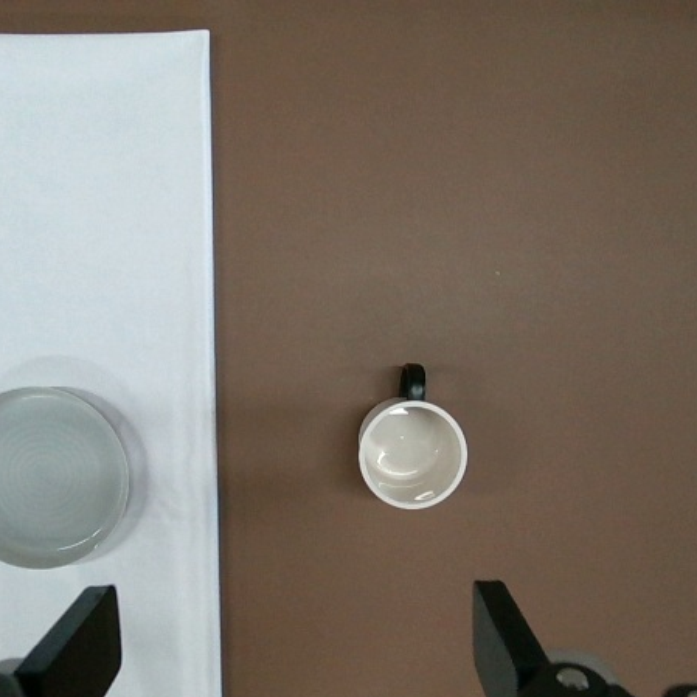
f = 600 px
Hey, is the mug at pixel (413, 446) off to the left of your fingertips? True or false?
False
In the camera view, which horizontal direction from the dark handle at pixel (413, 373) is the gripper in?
Left
